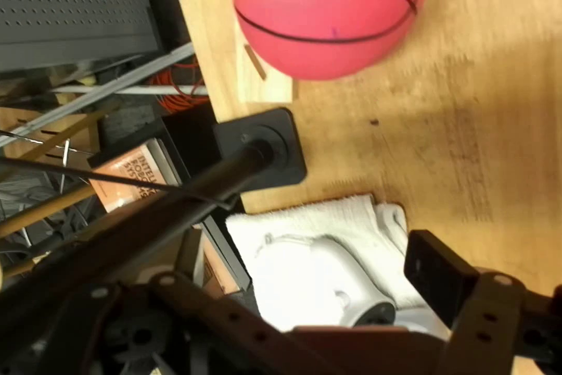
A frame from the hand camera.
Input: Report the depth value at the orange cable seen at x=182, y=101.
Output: 1405 mm
